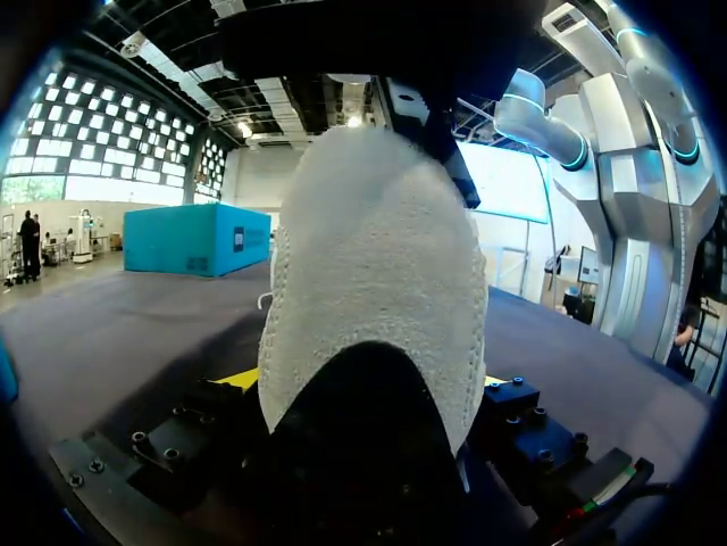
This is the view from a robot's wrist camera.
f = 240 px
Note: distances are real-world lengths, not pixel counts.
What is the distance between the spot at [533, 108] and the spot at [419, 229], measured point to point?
About 58.7 cm
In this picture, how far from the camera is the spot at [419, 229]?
About 5.7 cm
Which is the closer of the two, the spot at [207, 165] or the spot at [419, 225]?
The spot at [419, 225]
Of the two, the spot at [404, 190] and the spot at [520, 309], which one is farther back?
The spot at [520, 309]
